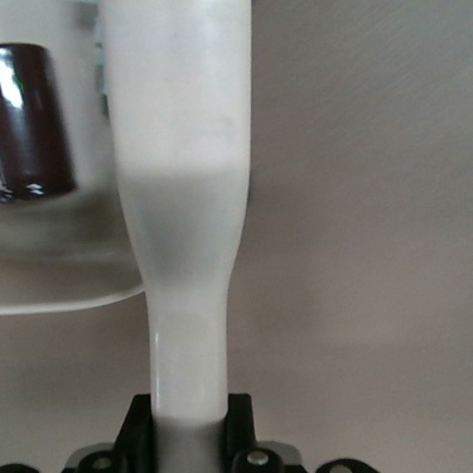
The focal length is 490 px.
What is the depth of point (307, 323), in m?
0.19
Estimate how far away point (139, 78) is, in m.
0.13
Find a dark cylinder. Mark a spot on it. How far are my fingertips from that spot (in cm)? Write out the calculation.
Where the fingertips would meet: pixel (191, 420), depth ≈ 16.4 cm
Dark cylinder: pixel (9, 77), depth ≈ 16.7 cm
Forward = object depth − fingertip depth = 16.7 − 16.4 = 0.3 cm
Right of the fingertips ≈ -6.3 cm
Down from the fingertips ≈ -11.7 cm
Straight-line distance = √(forward² + right² + down²) = √(0.3² + (-6.3)² + (-11.7)²) = 13.3 cm
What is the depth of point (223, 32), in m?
0.13
